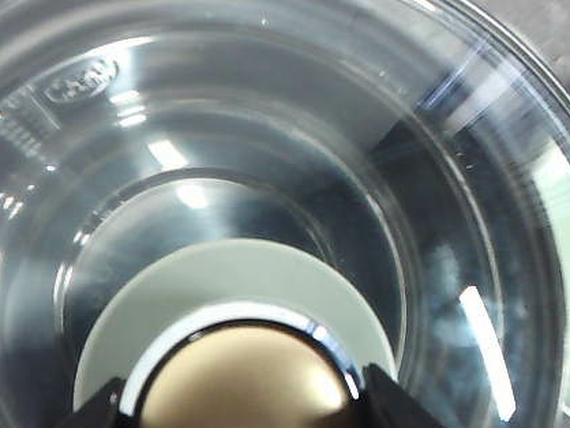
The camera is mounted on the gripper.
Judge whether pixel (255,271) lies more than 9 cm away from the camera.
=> yes
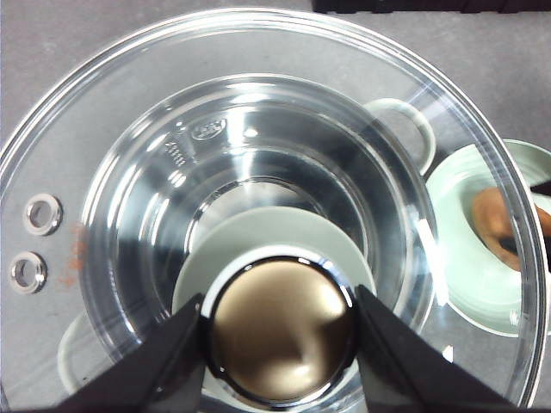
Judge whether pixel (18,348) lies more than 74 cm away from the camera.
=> no
